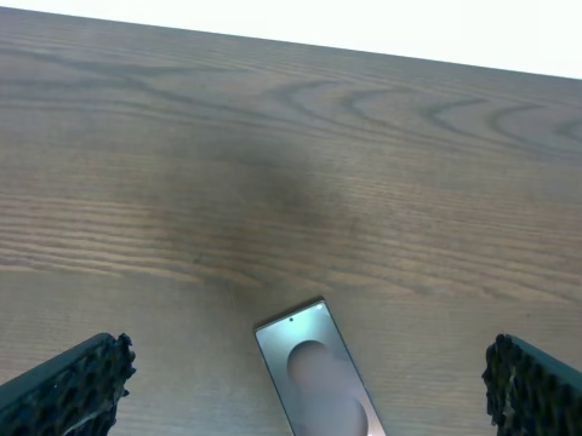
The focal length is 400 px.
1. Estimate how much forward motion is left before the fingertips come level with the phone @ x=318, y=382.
About 18.7 cm
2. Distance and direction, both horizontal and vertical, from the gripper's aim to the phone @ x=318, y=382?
Right 0.9 cm / down 22.2 cm
